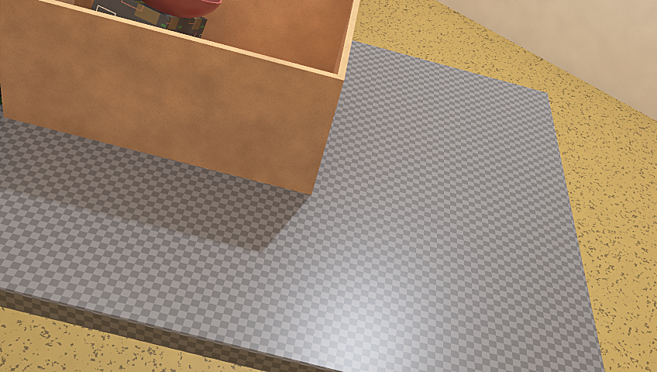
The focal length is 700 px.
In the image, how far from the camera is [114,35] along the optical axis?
741 millimetres

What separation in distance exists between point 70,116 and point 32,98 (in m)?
0.047

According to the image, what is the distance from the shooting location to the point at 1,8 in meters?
0.736

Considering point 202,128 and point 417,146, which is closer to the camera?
point 202,128

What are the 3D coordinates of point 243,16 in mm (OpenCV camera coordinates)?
(-121, -241, 988)

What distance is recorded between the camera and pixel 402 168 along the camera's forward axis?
932mm

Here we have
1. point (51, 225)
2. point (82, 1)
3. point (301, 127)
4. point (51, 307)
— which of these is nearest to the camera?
point (51, 307)

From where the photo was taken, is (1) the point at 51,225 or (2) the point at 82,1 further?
(2) the point at 82,1

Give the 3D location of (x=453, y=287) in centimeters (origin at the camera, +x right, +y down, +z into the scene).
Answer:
(14.2, 11.5, 79.1)

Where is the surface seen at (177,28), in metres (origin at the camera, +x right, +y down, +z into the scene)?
(-0.192, -0.200, 0.883)

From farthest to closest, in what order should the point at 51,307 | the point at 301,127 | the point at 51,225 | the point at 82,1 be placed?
the point at 82,1 > the point at 301,127 > the point at 51,225 > the point at 51,307

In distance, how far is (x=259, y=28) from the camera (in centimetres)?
99.7

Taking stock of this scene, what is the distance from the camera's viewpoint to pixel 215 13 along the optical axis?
0.991m

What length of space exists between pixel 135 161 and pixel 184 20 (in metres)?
0.201

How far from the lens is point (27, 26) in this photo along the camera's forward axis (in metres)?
0.747

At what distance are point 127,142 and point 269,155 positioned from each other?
17.2 centimetres

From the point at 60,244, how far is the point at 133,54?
216 millimetres

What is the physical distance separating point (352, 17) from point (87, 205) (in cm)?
38.3

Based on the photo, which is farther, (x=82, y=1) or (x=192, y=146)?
(x=82, y=1)

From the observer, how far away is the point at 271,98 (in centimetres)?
76.8

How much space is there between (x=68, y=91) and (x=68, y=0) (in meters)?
0.191

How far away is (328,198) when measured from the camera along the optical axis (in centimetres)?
85.5

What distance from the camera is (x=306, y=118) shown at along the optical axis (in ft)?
2.560
